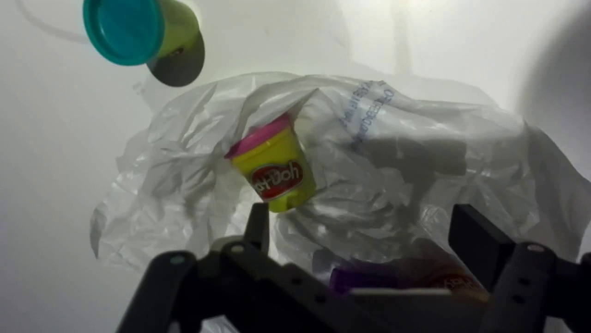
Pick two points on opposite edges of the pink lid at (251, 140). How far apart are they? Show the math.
True size ≈ 4.6 cm
Edge pixels: (225, 156), (289, 119)
Size in the image = sqrt((289 - 225)^2 + (156 - 119)^2) = 74 px
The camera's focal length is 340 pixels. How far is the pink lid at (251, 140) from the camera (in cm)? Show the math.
Depth = focal length * true size / size in the image = 340 * 4.6 / 74 = 21.1 cm
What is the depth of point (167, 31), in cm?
20.2
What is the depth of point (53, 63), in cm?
28.3
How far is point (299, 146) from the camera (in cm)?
22.3
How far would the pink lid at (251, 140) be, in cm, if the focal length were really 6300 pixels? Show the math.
Depth = focal length * true size / size in the image = 6300 * 4.6 / 74 = 391.6 cm
